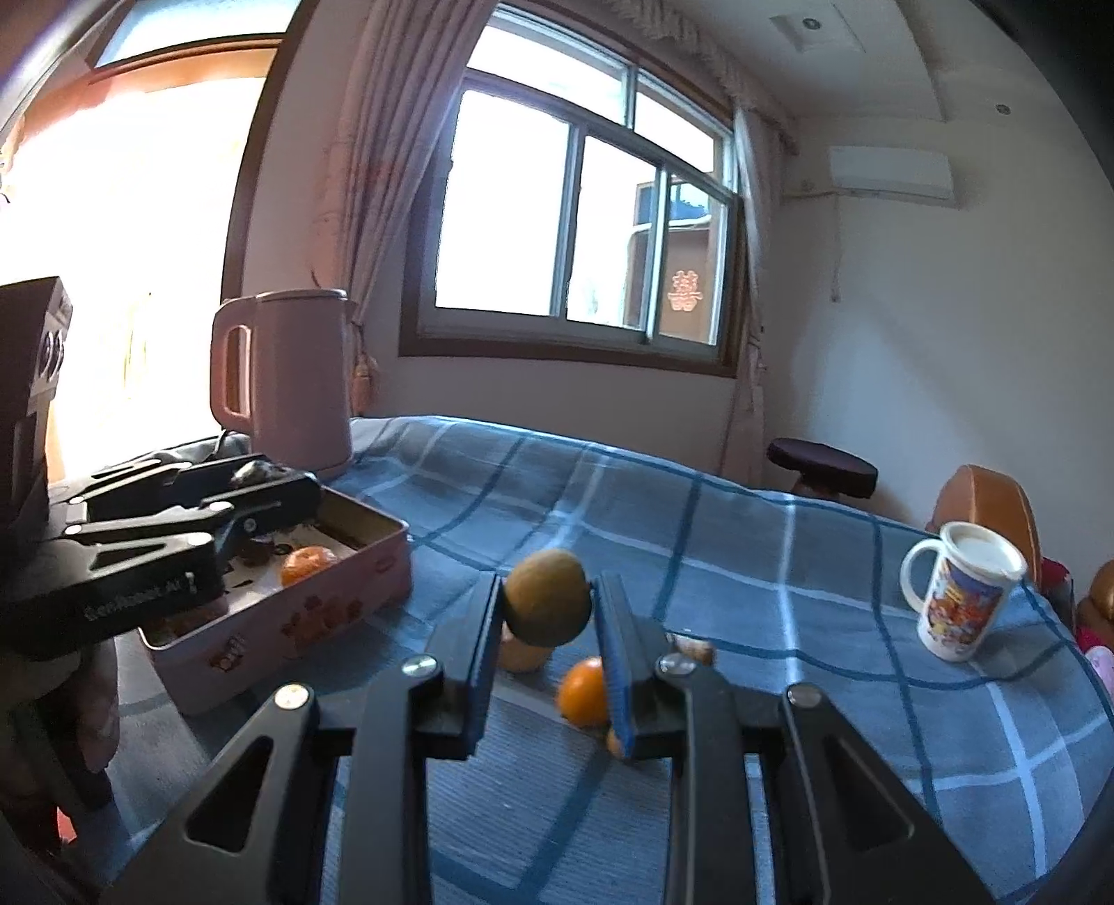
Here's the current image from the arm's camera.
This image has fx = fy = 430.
Width-wise, the round yellow-brown fruit at column 547, row 585 comes in at 2 centimeters.
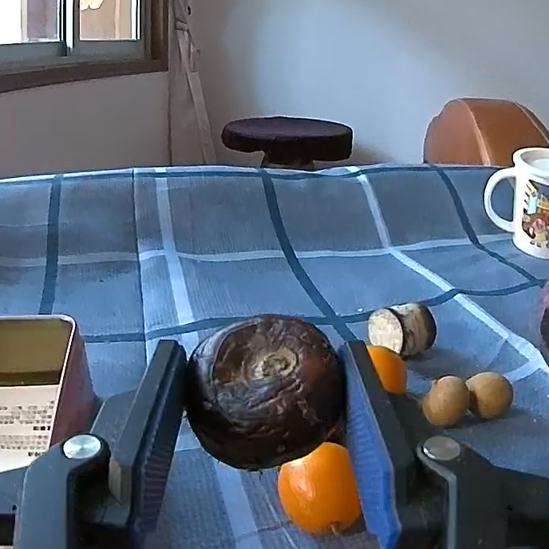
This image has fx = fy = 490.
Width-wise, the dark brown wrinkled fruit at column 266, row 381 comes in at 4 centimeters.
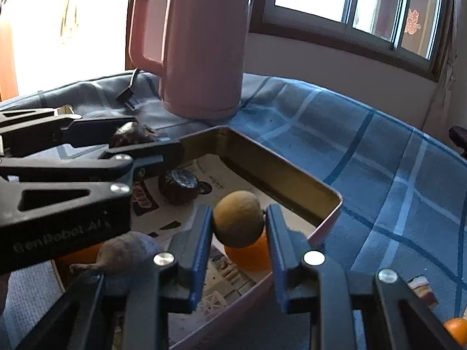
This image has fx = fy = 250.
Width-wise, the small brown oval kiwi-like fruit at column 238, row 216 comes in at 2 centimeters.
